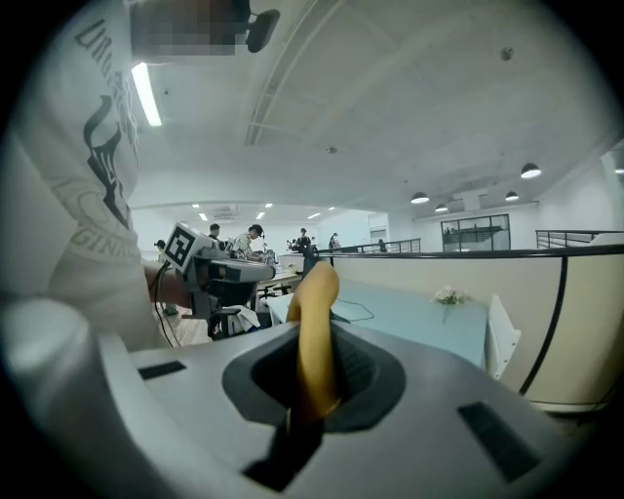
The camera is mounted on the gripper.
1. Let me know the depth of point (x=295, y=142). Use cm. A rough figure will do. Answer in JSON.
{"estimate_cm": 273}
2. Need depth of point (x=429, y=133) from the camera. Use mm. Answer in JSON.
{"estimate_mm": 2365}
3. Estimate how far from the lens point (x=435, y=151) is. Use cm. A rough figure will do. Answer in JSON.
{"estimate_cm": 285}
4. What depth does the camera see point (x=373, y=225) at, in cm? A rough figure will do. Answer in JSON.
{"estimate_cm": 625}
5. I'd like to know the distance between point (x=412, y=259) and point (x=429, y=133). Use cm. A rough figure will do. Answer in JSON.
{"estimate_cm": 365}
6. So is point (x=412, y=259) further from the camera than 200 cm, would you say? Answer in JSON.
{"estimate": false}
